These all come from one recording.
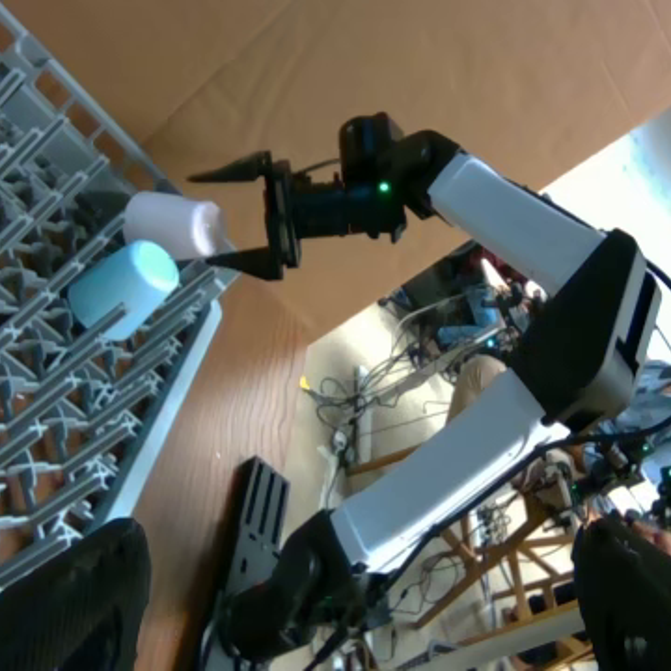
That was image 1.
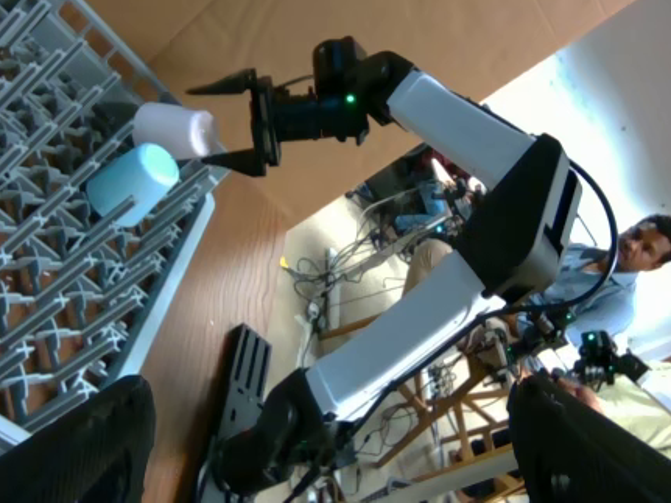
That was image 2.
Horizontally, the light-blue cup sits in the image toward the left.
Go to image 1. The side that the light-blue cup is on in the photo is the left.
